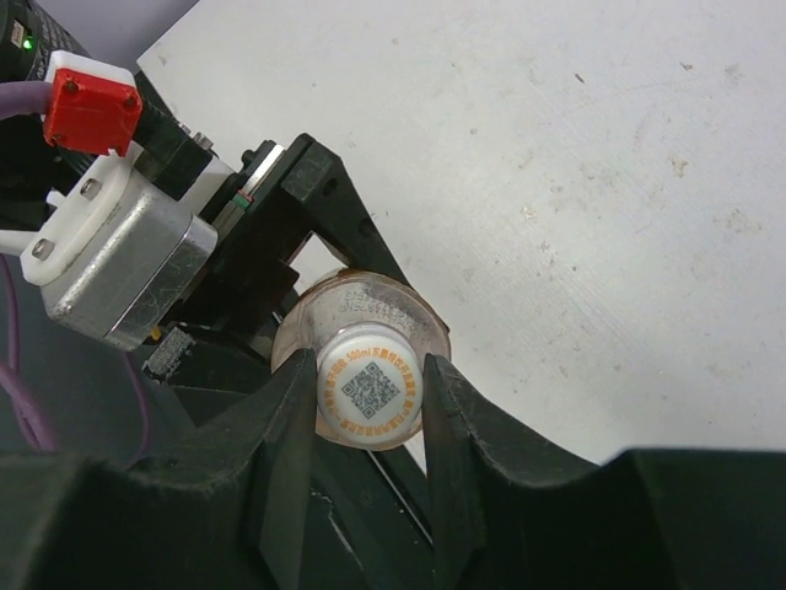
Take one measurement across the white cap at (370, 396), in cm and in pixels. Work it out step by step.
Actual span ≈ 3.3 cm
Edges: (370, 322), (370, 445)
Span in the image = 445 - 322 = 123 px
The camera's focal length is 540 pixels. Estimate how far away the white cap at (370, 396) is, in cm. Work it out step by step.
Distance = focal length × actual span / span in the image = 540 × 3.3 / 123 = 14.5 cm
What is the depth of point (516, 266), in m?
0.496
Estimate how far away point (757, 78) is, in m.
0.465
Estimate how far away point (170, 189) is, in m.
0.139
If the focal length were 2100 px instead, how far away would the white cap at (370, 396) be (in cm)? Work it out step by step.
Distance = focal length × actual span / span in the image = 2100 × 3.3 / 123 = 56.3 cm
